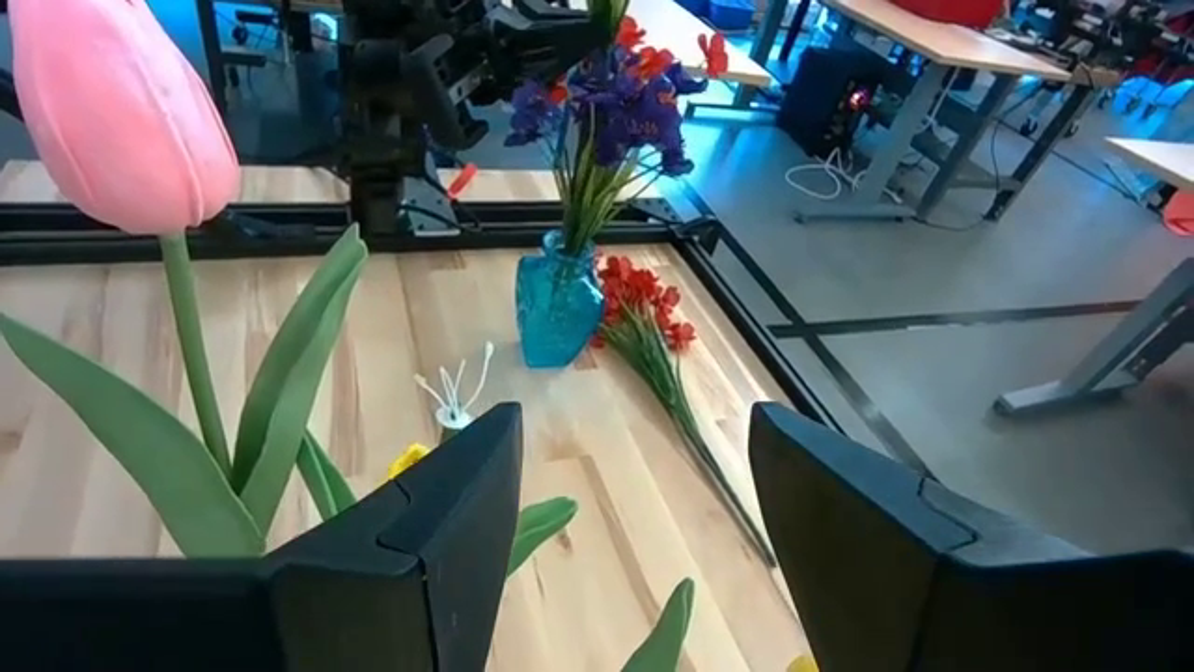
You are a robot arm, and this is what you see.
Would the vase have to shift left in the image to move horizontally toward the pink tulip-like bud?
1. no
2. yes
Answer: 2.
If a radar at the camera scanned the scene, which of the leaf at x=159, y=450 or the vase would give the longer echo delay?
1. the vase
2. the leaf
Answer: 1.
In which direction, rightward or leftward from the camera, would a sideways sweep of the vase bring it into contact with the leaf?
1. rightward
2. leftward
Answer: 2.
If the image were flipped top to bottom before planning, on which side, right or left, would the pink tulip-like bud appear?
1. right
2. left
Answer: 2.
With equal real widths, which would appear wider in the image: the vase or the pink tulip-like bud?
1. the pink tulip-like bud
2. the vase
Answer: 1.
To drag the leaf toward the centre of the photo, which way should it be pulled, left or right?
1. left
2. right
Answer: 2.
